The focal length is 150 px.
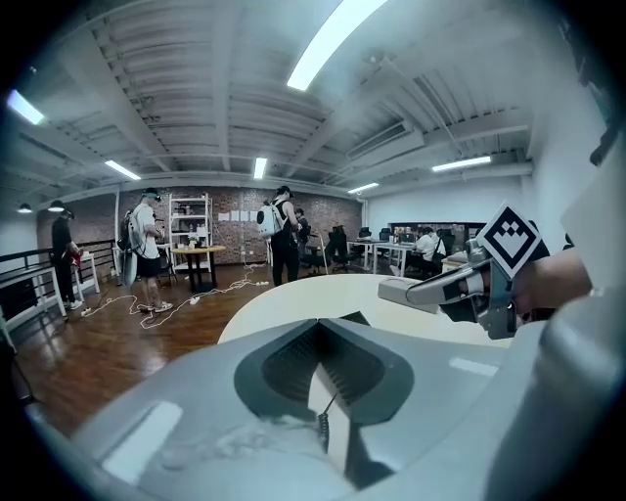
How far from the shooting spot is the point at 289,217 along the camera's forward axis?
1.856 meters

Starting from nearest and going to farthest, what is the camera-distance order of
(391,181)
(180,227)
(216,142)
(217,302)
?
(217,302) → (216,142) → (180,227) → (391,181)

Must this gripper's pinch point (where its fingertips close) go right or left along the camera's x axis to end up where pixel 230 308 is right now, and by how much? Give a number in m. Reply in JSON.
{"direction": "left", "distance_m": 1.117}

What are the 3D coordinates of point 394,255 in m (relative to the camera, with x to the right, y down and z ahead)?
(2.660, 0.342, 4.565)

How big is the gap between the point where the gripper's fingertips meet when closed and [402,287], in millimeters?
542

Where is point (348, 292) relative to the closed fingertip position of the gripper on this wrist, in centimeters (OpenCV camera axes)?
(14.9, 16.3, 54.9)

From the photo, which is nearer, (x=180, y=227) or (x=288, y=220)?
(x=288, y=220)

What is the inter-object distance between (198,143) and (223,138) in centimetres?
100.2

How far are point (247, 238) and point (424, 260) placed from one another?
438.5cm

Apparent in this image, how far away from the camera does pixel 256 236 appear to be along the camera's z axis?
13.773ft

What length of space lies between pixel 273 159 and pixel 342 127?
220.1cm

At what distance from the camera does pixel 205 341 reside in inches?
41.34

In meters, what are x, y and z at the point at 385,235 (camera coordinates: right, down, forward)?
(2.405, -0.351, 4.710)

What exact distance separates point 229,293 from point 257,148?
3.044 m

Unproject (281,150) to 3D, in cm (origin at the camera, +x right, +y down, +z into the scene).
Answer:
(-77.3, -219.6, 299.9)

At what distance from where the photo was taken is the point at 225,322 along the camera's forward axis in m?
1.389

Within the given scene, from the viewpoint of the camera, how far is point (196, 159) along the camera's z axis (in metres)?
2.745

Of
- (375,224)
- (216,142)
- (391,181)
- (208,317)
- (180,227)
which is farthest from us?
(375,224)

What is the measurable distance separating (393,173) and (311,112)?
314.8cm

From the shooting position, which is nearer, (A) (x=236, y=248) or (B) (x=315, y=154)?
(B) (x=315, y=154)

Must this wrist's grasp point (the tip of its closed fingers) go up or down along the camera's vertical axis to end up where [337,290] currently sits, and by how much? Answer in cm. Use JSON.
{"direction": "down", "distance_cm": 15.9}

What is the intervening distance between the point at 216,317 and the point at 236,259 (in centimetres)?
275.2

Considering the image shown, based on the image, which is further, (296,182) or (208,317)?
(296,182)

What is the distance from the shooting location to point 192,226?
2966mm

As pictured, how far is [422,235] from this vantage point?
273.9cm

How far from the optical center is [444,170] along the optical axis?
9.191ft

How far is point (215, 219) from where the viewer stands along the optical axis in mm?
3598
